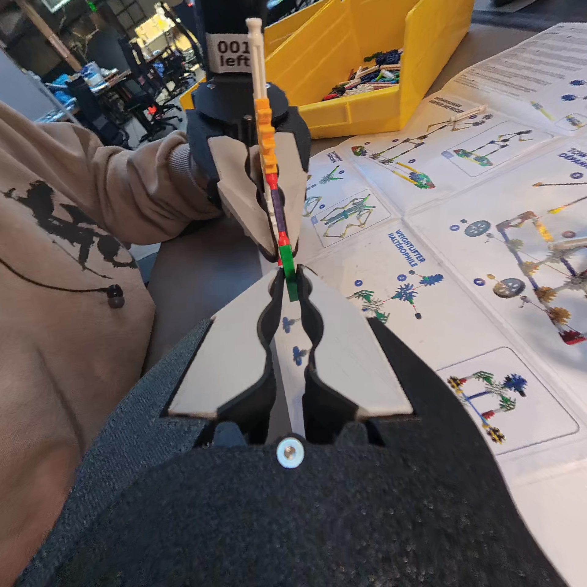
Determine whether the printed instruction sheet at (444, 228) is positioned at a distance of less than 17 in from the camera. True or false? True.
quick q: the white rod at (258, 54) farther from cam than the yellow bin at (365, 108)? True or false? False.
Depth estimate for the spot at pixel (509, 119), please. Use a full sentence. The spot at pixel (509, 119) appears at a camera distance of 9.6 in.
What depth does the camera see the wheeled model at (540, 279) at? Use a full sentence. The estimated depth of the wheeled model at (540, 279) from the camera is 6.1 in.
The spot at pixel (253, 209) from the printed instruction sheet at (444, 228), distance? Use a full sentence. The distance separating the spot at pixel (253, 209) and the printed instruction sheet at (444, 228) is roughly 6.2 in.
How far away from the viewer does the spot at pixel (261, 286) sit? Use a full sentence. The spot at pixel (261, 286) appears at a camera distance of 4.5 in.
Is the spot at pixel (474, 573) at a shallower depth than the spot at pixel (426, 10)? True or false? True.
distance from the wheeled model at (540, 279) to the spot at pixel (509, 119)? Use a full sentence. The real-world distance between the wheeled model at (540, 279) and the spot at pixel (509, 119) is approximately 7.6 in.
